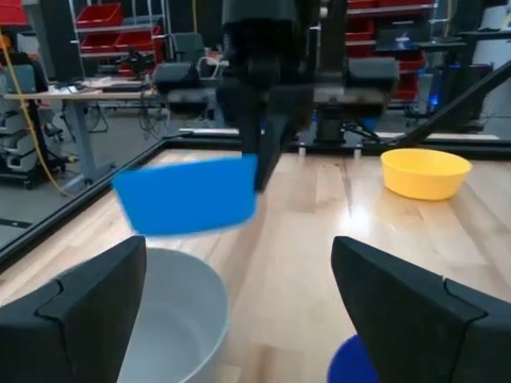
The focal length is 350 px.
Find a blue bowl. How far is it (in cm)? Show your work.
Pixel: (182, 198)
Opposite edges: (123, 205), (254, 190)
Size in pixels = sqrt((254 - 123)^2 + (205 - 190)^2) = 132 px
Actual size: about 8.2 cm
Distance = focal length * actual size / size in pixels = 350 * 8.2 / 132 = 21.7 cm
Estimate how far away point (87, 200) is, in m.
0.559
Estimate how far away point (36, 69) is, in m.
2.564
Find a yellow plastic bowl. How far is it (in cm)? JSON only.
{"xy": [414, 179], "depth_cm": 50.0}
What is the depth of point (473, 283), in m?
0.343
